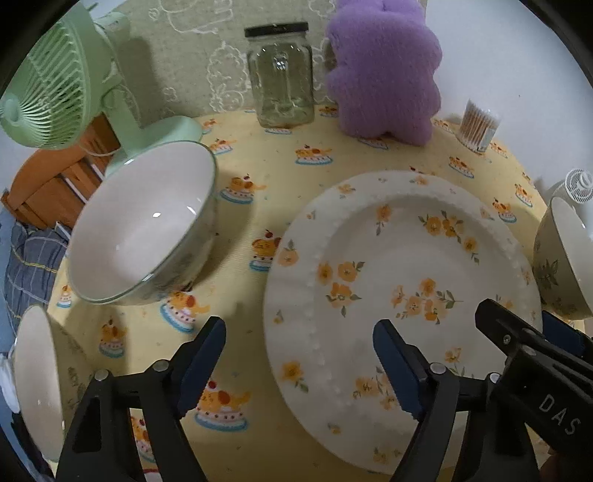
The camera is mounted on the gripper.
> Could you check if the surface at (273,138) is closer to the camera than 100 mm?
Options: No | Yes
No
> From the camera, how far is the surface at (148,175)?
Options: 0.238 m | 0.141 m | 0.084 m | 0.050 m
0.141 m
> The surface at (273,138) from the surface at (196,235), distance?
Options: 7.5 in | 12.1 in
7.5 in
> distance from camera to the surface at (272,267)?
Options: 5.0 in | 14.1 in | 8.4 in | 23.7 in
5.0 in
